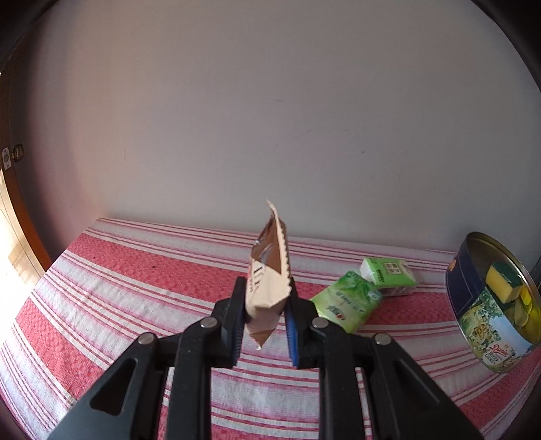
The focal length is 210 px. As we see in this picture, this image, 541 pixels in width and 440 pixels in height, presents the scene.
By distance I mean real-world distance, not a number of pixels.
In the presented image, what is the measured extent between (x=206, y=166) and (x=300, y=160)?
0.426 ft

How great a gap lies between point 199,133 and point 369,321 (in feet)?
1.021

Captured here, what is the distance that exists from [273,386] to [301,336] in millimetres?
105

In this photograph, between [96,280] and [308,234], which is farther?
[308,234]

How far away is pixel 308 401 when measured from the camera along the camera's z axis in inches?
4.80

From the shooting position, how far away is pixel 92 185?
0.307 meters

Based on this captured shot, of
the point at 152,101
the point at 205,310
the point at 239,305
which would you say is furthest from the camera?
the point at 152,101

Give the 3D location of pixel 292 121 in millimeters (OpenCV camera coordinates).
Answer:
(35, -136, 230)

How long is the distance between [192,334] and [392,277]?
0.733 ft

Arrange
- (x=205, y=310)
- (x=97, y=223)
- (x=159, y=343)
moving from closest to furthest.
(x=159, y=343)
(x=205, y=310)
(x=97, y=223)

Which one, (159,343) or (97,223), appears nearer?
(159,343)

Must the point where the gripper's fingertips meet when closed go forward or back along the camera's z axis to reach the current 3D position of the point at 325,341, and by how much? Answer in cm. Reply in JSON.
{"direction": "back", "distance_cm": 6.2}

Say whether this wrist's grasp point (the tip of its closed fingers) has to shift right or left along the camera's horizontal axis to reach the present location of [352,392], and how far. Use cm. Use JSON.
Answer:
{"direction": "right", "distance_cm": 2.6}

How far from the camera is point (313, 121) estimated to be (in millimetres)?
227

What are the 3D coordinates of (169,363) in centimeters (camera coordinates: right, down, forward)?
(-3.9, 5.4, 6.5)

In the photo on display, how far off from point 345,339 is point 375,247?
272mm

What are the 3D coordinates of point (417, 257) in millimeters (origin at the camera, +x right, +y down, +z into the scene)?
(254, 45, 275)

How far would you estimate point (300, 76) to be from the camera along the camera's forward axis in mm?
196

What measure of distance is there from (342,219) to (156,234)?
0.952 feet

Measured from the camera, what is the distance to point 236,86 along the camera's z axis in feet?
0.693

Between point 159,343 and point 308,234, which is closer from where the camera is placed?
point 159,343

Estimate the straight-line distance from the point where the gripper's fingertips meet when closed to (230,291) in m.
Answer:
0.102

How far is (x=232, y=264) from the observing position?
25.6cm

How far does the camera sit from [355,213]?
28.7 cm

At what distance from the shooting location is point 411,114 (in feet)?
0.636

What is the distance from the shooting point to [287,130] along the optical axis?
0.238 m

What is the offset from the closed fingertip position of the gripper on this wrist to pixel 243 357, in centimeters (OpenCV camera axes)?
(-1.8, 7.6, 2.6)
